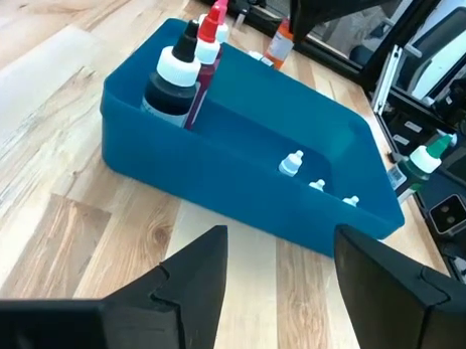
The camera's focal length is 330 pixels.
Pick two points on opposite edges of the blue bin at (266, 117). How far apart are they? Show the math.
Actual size ≈ 24.6 cm
Edge pixels: (110, 76), (400, 225)
Size in pixels = √((400 − 110)² + (225 − 76)²) = 326 px
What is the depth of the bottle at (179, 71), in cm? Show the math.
Actual size ≈ 2.7 cm
Edge pixels: (158, 62), (196, 78)
Size in pixels = √((196 − 158)² + (78 − 62)²) = 41 px
Depth = focal length × actual size / size in pixels = 330 × 2.7 / 41 = 21.7 cm
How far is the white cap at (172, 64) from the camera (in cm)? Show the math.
Actual size ≈ 2.6 cm
Edge pixels: (159, 58), (196, 77)
Size in pixels = √((196 − 159)² + (77 − 58)²) = 42 px
Depth = focal length × actual size / size in pixels = 330 × 2.6 / 42 = 20.4 cm
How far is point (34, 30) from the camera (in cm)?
32.9
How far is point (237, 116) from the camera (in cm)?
40.1
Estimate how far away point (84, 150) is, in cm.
25.6
